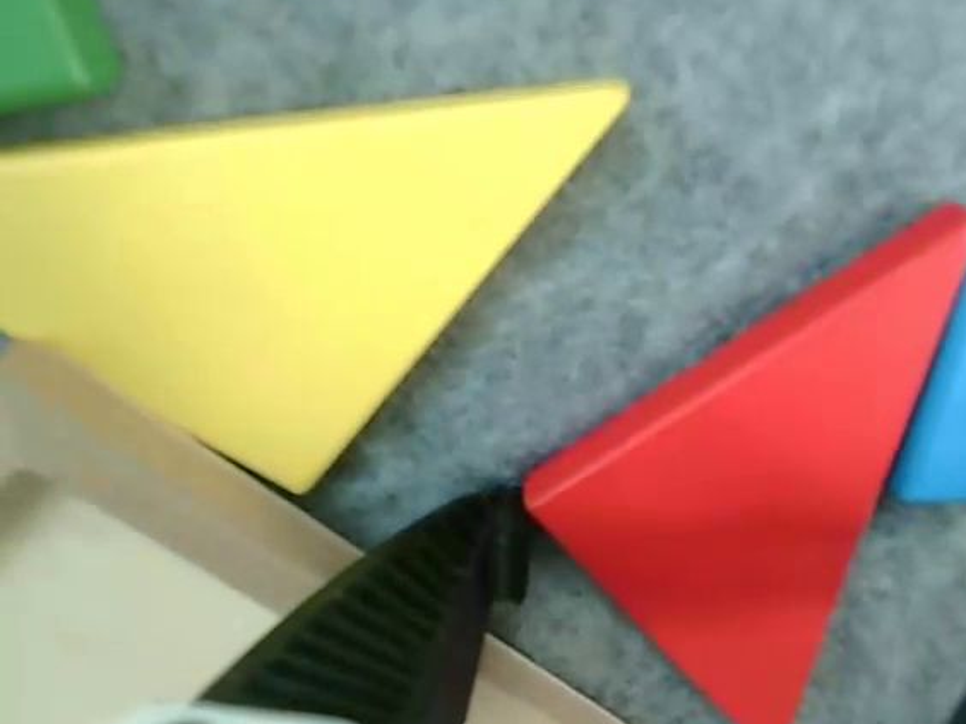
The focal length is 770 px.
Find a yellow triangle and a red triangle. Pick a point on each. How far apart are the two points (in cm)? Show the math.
Yellow triangle: pixel (252, 276), depth ≈ 9.1 cm
Red triangle: pixel (716, 507), depth ≈ 10.3 cm
Offset in the image plane ≈ 6.4 cm
Depth offset = 10.3 − 9.1 = 1.2 cm
Distance = √(offset in the image plane² + depth offset²) = √(6.4² + 1.2²) = 6.5 cm
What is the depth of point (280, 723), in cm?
7.1
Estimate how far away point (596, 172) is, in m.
0.093
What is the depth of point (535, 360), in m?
0.104
